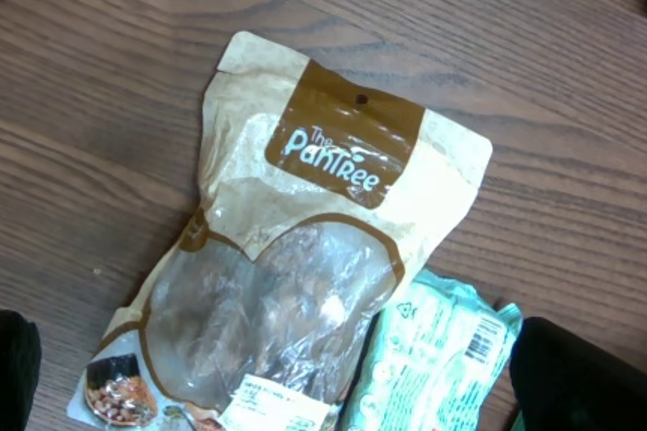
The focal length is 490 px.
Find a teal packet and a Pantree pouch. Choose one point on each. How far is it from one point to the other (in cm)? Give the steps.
Teal packet: at (442, 341), depth ≈ 27.0 cm
Pantree pouch: at (338, 171), depth ≈ 25.1 cm
Offset in the image plane ≈ 11.2 cm
Depth offset = 27.0 - 25.1 = 1.9 cm
Distance = √(offset in the image plane² + depth offset²) = √(11.2² + 1.9²) = 11.4 cm
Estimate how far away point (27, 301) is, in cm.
27.3
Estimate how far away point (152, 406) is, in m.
0.251
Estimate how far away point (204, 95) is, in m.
0.263
